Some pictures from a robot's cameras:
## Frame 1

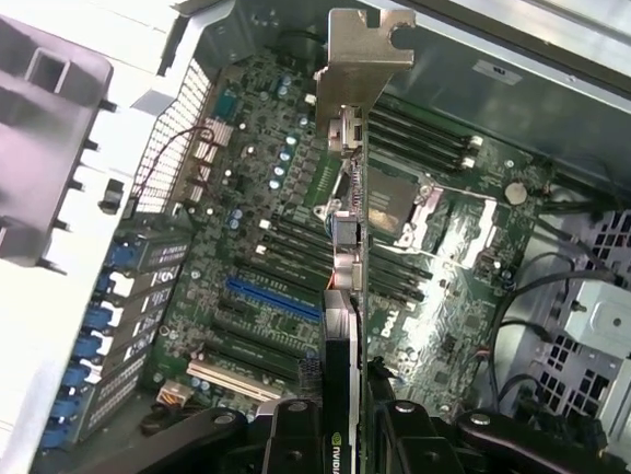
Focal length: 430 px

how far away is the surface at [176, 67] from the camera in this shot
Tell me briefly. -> The surface at [176, 67] is at a depth of 251 millimetres.
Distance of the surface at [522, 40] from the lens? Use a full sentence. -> The z-distance from the camera to the surface at [522, 40] is 236 millimetres.
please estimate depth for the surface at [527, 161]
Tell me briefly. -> The depth at the surface at [527, 161] is 387 millimetres.
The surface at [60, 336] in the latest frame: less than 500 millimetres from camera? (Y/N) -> Y
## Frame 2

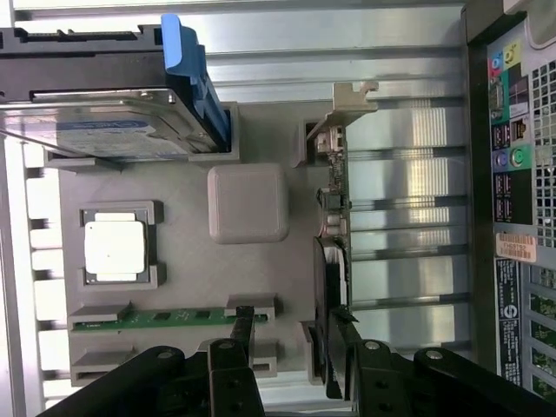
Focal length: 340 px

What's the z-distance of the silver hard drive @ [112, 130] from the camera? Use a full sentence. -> The camera is separated from the silver hard drive @ [112, 130] by 158 millimetres.
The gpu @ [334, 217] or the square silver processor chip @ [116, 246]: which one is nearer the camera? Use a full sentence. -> Out of the gpu @ [334, 217] and the square silver processor chip @ [116, 246], closest to the camera is the gpu.
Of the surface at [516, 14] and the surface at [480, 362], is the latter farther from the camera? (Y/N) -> Y
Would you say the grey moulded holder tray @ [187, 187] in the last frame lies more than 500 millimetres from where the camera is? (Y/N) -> N
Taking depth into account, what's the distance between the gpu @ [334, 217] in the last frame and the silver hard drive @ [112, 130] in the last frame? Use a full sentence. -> From the gpu @ [334, 217] in the last frame to the silver hard drive @ [112, 130] in the last frame it is 121 millimetres.
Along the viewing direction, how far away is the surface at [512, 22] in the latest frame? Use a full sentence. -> The surface at [512, 22] in the latest frame lies at roughly 222 millimetres from the camera.
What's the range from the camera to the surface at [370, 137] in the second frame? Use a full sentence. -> The surface at [370, 137] in the second frame is at a depth of 271 millimetres.
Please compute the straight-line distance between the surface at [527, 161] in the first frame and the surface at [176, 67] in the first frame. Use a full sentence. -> The segment joining the surface at [527, 161] in the first frame and the surface at [176, 67] in the first frame has a length of 307 millimetres.
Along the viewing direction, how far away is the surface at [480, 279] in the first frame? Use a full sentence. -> The camera is separated from the surface at [480, 279] in the first frame by 389 millimetres.
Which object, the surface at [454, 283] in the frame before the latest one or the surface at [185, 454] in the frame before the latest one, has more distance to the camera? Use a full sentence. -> Of the pair the surface at [454, 283] in the frame before the latest one and the surface at [185, 454] in the frame before the latest one, the one farther out is the surface at [454, 283] in the frame before the latest one.
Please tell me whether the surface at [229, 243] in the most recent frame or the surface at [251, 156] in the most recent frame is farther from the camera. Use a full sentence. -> Ranking the surface at [229, 243] in the most recent frame and the surface at [251, 156] in the most recent frame by depth, the farther comes out as the surface at [251, 156] in the most recent frame.
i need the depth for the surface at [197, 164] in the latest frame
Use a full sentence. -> The depth at the surface at [197, 164] in the latest frame is 254 millimetres.
